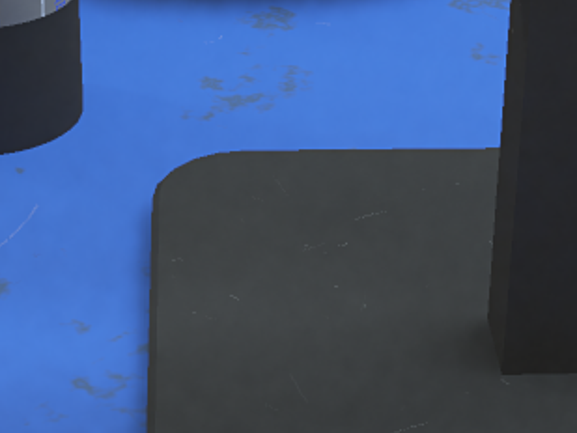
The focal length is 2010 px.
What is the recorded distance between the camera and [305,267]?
0.510 m

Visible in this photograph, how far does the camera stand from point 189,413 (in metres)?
0.455

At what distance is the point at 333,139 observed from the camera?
59.3 centimetres

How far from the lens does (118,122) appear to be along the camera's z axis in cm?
60.1

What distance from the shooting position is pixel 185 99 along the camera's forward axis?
0.614m

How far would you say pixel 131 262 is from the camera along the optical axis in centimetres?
53.1

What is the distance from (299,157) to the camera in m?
0.562
